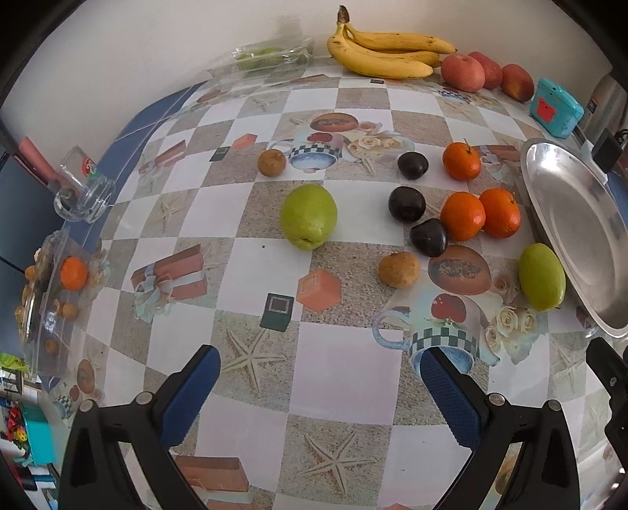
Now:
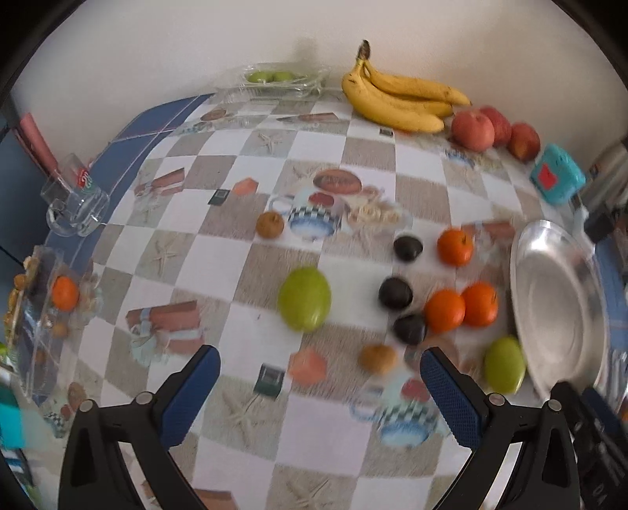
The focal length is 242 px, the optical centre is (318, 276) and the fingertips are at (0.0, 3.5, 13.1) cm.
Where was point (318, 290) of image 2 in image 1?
[321, 198]
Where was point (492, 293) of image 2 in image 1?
[510, 197]
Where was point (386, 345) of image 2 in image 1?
[406, 253]
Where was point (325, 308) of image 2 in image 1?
[330, 217]
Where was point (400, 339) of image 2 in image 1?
[420, 251]
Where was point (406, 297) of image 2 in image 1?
[418, 203]
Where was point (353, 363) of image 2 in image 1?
[371, 280]
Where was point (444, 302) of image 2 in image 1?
[460, 202]
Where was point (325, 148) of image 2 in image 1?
[318, 99]
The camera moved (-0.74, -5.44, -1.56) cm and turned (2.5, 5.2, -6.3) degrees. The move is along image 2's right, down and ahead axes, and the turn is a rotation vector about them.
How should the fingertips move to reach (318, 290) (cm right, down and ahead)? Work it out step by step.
In image 1: (321, 198)
Lens distortion: small
Without the rotation = (321, 198) rotated by (-2.5, -5.2, 6.3) degrees = (307, 209)
Parallax in y = 209 - 290 = -81 px
Pixels from centre = 209 - 276 = -67 px
Depth = (focal length * move down - pixels from centre * move ahead) / parallax = (242 * (-5.44) - (-67) * (-1.56)) / (-81) = (-1316.48 - 104.52) / (-81) = -1421 / (-81) = 17.5 cm
Right of the camera = (x - centre x) * depth / focal length = (318 - 318) * 17.5 / 242 = 0.0 cm
Down from the camera = (y - centre y) * depth / focal length = (290 - 276) * 17.5 / 242 = 1.0 cm
From the fingertips = (right, down, depth) - fingertips = (0.0, 1.0, 17.5) - (0.0, 3.5, 13.1) = (0.0, -2.5, 4.4) cm
If I closed now, would that point be between the fingertips? no
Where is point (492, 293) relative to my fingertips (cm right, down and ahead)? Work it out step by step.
In image 1: (510, 197)
Lens distortion: too large to triangulate
Estimated depth ≈ 16.5 cm
Right of the camera ≈ 14.7 cm
Down from the camera ≈ 1.5 cm
From the fingertips = (right, down, depth) - fingertips = (14.7, 1.5, 16.5) - (0.0, 3.5, 13.1) = (14.7, -2.0, 3.4) cm
If I closed now, would that point be between the fingertips? no
